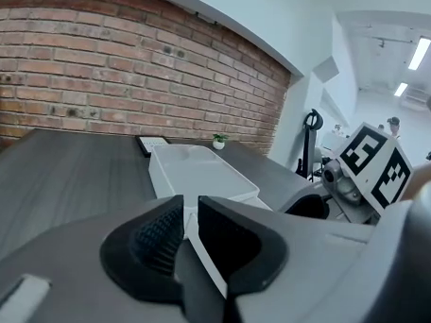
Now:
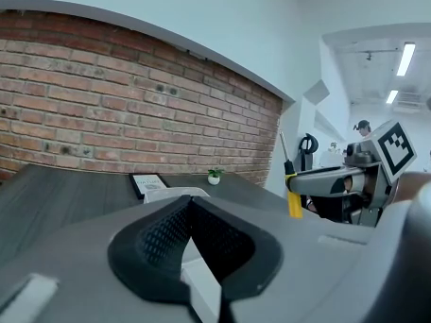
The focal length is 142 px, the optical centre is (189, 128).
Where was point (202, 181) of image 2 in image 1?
[207, 146]
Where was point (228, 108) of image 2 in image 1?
[235, 75]
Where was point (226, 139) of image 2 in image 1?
[232, 106]
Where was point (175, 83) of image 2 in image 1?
[182, 46]
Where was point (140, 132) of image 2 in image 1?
[147, 94]
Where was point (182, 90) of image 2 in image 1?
[190, 53]
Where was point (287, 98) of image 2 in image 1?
[296, 72]
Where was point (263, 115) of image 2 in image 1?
[270, 86]
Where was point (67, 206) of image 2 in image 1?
[74, 163]
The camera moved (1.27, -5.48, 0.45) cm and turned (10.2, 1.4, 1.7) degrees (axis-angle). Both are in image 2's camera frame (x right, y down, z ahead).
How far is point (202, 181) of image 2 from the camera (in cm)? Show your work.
Same point in image 1: (207, 146)
Lens distortion: small
With the camera's turn undone = (207, 146) rotated by (-10.2, -1.4, -1.7) degrees = (205, 172)
Disparity in y = 172 - 181 = -9 px, too small to triangulate
Depth ≈ 71.7 cm
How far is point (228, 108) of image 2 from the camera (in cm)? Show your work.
Same point in image 1: (235, 75)
Lens distortion: small
With the camera's turn undone = (235, 75) rotated by (-10.2, -1.4, -1.7) degrees = (228, 101)
Disparity in y = 101 - 108 = -7 px, too small to triangulate
Depth ≈ 86.9 cm
